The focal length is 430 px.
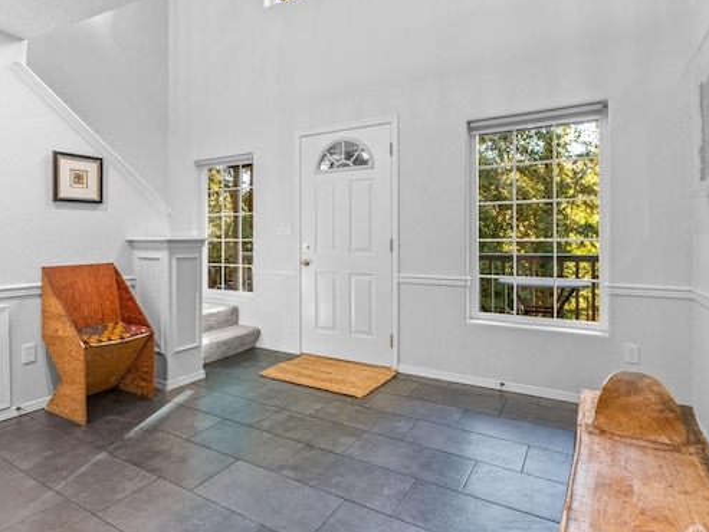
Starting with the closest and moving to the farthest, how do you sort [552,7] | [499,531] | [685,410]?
[499,531], [685,410], [552,7]

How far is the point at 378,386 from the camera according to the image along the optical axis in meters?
3.31

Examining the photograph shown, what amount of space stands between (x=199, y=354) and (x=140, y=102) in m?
2.97

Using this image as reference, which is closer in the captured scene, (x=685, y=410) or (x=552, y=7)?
(x=685, y=410)

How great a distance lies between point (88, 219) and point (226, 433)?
1.86 m

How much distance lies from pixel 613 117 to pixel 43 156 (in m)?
3.78

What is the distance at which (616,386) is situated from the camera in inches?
69.2

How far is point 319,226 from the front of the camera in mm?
4006

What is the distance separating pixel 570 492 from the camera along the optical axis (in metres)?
1.33

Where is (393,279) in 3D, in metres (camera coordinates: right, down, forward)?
(0.32, 0.11, 3.69)

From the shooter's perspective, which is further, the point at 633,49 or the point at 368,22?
the point at 368,22

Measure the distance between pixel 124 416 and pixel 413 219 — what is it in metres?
2.51

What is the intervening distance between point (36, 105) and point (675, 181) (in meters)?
4.10

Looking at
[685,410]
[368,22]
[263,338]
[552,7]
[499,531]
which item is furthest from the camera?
[263,338]

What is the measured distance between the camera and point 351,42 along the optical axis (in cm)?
376

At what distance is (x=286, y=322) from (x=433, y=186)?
6.24 ft

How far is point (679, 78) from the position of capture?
2714mm

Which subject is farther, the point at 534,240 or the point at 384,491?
the point at 534,240

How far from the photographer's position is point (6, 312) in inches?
103

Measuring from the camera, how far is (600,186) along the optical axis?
3062 mm

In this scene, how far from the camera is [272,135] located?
13.8 ft

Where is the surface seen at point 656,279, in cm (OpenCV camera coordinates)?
(190, 8, 286)

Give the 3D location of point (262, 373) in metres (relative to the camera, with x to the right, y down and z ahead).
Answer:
(-0.77, 0.88, 3.57)
